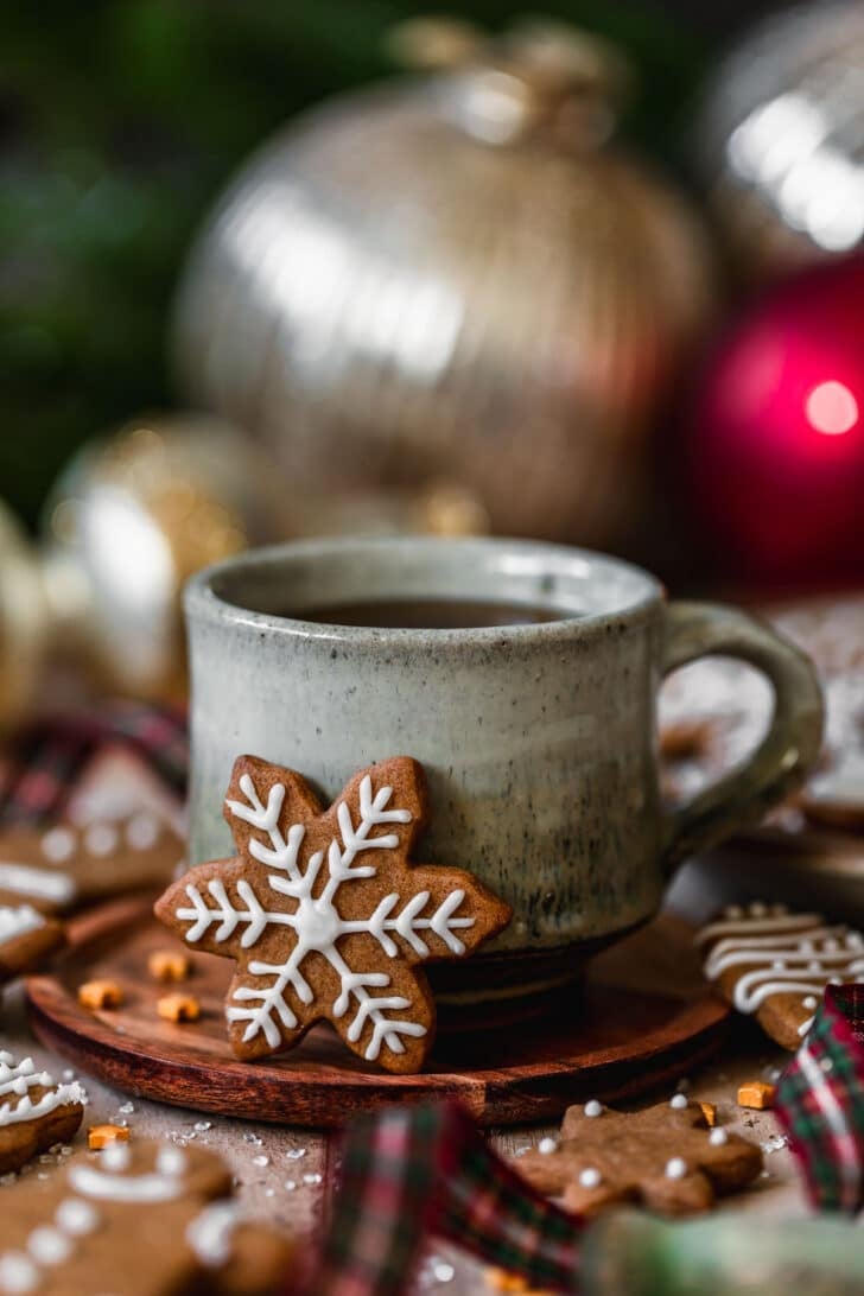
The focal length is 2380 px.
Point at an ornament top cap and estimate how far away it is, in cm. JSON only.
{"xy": [521, 78], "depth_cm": 73.5}
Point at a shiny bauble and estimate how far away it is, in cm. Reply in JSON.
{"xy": [455, 291], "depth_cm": 72.2}
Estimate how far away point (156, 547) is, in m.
0.66
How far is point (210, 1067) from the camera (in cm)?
41.8
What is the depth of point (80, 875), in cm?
51.0
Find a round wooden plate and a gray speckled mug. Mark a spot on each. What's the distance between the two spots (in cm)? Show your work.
Round wooden plate: at (334, 1085), depth ≈ 41.2 cm
Gray speckled mug: at (491, 724), depth ≈ 41.8 cm
Offset across the image ≈ 6.8 cm
Depth offset = 41.8 - 41.2 = 0.6 cm
Distance = sqrt(offset across the image^2 + depth offset^2) = sqrt(6.8^2 + 0.6^2) = 6.8 cm
